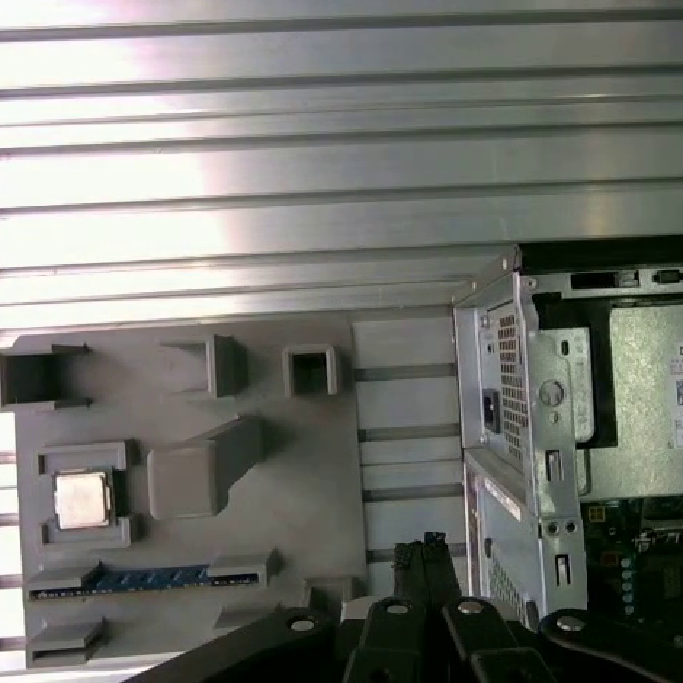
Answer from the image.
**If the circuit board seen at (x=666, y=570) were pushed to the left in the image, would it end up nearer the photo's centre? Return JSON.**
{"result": "yes"}

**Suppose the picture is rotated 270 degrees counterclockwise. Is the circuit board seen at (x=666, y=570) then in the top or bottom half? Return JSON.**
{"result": "bottom"}

